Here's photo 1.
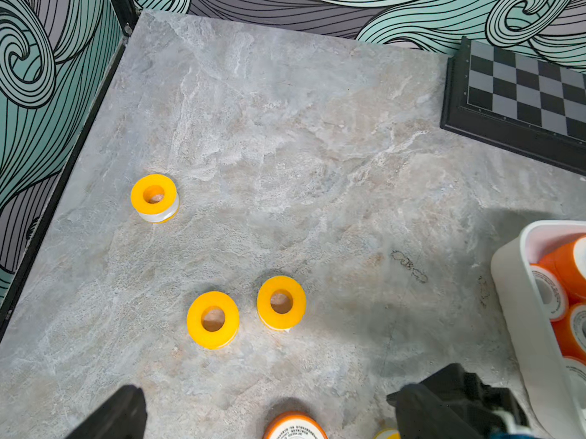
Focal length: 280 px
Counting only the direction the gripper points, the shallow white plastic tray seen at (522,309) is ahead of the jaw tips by 8 in.
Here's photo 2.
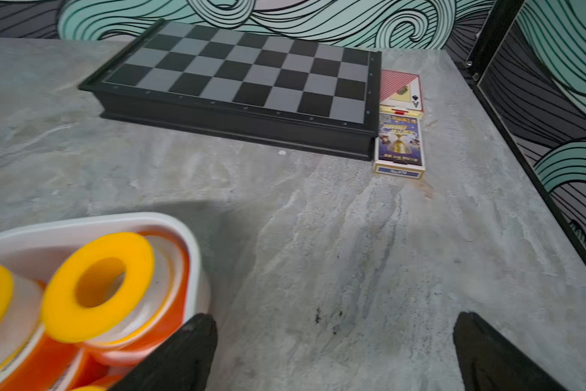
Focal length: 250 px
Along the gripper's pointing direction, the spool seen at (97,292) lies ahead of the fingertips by 2 in.
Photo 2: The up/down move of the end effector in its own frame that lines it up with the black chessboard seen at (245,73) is 2 in up.
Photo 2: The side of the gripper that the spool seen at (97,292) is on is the left.
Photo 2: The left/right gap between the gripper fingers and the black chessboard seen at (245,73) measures 5 in left.
